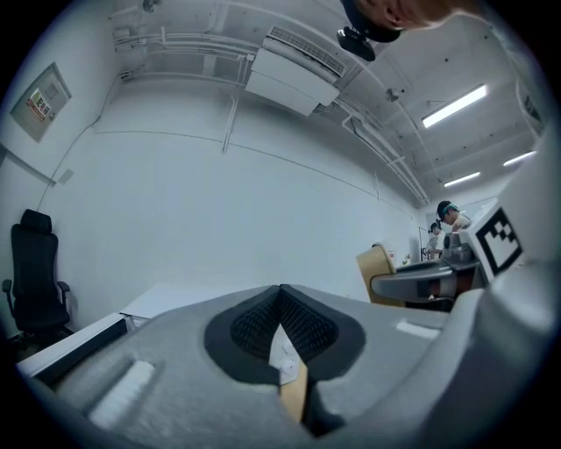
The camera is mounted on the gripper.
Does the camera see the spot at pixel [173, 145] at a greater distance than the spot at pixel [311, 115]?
nope
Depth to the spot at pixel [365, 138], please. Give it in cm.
~162 cm
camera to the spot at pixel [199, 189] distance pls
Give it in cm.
~98 cm
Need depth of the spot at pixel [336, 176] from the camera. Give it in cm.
~172 cm
